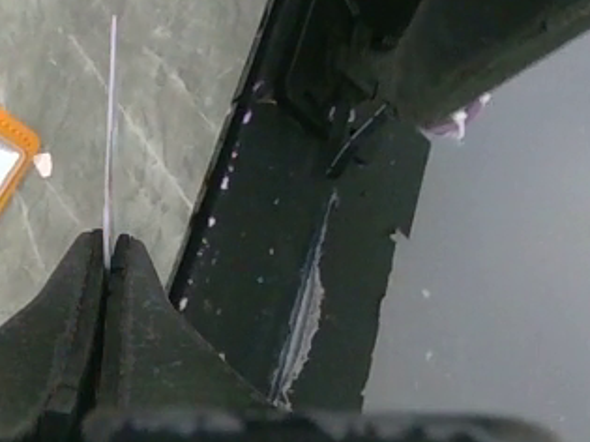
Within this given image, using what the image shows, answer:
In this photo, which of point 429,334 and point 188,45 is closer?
point 188,45

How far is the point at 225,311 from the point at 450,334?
15.8cm

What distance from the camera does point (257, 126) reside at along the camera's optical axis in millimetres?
395

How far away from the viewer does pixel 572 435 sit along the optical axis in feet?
1.77

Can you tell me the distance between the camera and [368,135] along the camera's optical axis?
0.44m

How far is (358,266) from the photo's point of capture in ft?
1.39

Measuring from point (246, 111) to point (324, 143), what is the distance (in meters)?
0.05

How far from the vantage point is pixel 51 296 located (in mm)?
107

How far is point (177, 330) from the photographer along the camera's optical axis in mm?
98

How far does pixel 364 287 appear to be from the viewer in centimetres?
42.4

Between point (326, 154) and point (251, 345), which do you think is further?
point (326, 154)

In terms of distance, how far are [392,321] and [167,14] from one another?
195 millimetres

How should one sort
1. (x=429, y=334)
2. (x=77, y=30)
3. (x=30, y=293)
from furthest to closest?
1. (x=429, y=334)
2. (x=77, y=30)
3. (x=30, y=293)

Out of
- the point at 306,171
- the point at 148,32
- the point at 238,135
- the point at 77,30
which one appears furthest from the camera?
the point at 306,171

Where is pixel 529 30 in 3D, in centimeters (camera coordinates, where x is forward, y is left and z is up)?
(13.7, -3.7, 3.1)

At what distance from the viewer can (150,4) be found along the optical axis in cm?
36.2

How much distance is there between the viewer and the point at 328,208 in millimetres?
416

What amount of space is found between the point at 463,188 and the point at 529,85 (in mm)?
125

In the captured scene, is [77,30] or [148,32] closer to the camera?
[77,30]

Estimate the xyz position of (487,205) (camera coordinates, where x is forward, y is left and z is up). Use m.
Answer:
(0.522, -0.114, 0.011)

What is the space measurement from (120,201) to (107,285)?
0.22 m

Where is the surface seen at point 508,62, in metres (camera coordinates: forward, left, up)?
(0.142, -0.035, 0.027)

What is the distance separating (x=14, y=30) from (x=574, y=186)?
1.399ft
